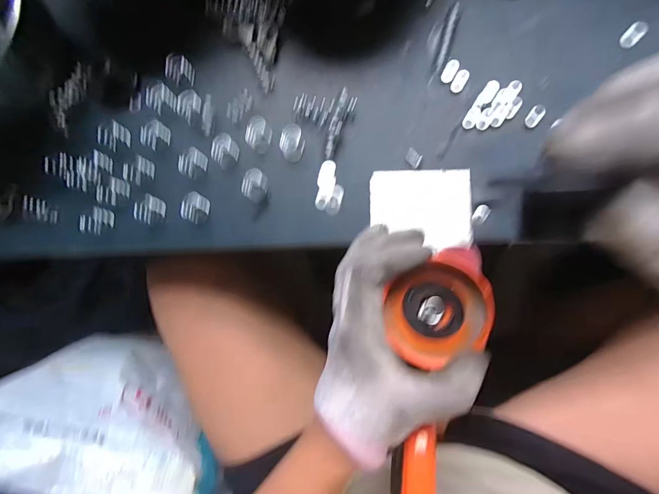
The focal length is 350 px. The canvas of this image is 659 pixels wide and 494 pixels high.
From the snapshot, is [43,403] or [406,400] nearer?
[406,400]

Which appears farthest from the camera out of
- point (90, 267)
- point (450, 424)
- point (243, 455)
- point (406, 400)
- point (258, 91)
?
point (90, 267)

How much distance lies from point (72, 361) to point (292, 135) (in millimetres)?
340

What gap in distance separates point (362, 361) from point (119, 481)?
255 millimetres

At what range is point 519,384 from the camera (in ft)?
1.37

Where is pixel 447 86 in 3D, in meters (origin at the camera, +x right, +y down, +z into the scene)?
(0.097, -0.132, 0.284)

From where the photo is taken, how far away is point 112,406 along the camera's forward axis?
0.34m

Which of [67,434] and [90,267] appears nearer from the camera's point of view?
[67,434]

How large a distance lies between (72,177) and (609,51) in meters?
0.46

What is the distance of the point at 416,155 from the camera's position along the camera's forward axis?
0.891 ft

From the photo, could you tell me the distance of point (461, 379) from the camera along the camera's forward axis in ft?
0.61

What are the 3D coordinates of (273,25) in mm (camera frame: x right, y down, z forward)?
(-49, -193, 299)

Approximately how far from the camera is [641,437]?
316 millimetres

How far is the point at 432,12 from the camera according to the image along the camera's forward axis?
11.58 inches

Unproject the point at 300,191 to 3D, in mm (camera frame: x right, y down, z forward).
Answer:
(-24, -47, 288)

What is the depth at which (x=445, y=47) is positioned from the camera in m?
0.28

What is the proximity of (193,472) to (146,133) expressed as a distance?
313 millimetres

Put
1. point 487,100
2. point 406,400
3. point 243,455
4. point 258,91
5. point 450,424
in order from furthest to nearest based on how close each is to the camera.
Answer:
point 450,424 → point 243,455 → point 258,91 → point 487,100 → point 406,400

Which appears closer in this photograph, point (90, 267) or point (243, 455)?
point (243, 455)

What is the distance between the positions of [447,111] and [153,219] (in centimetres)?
25.9

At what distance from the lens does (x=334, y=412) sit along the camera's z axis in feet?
0.69

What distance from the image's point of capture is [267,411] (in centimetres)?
36.0

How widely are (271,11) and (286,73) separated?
52 millimetres
